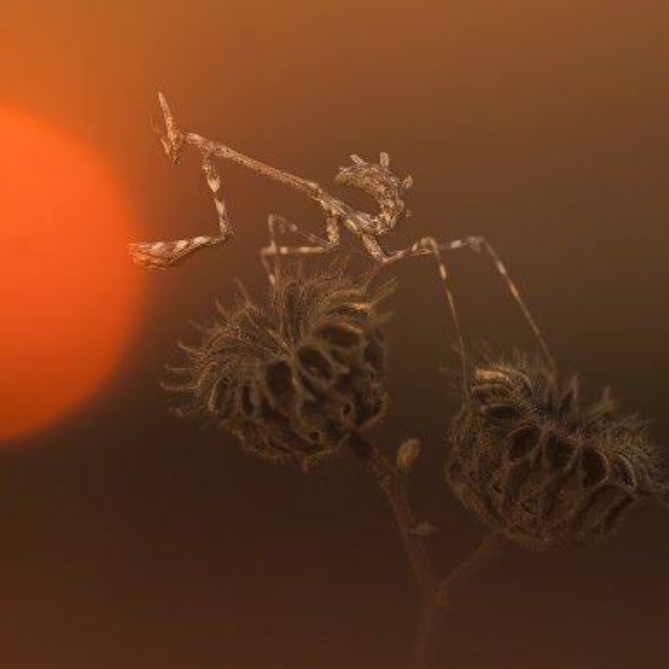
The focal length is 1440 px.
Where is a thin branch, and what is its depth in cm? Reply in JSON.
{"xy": [401, 517], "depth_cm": 11.3}
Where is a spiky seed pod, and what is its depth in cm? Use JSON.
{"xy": [550, 457], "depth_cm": 10.6}
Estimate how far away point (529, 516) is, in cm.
10.7
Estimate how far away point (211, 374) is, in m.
0.108
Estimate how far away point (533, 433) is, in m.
0.107
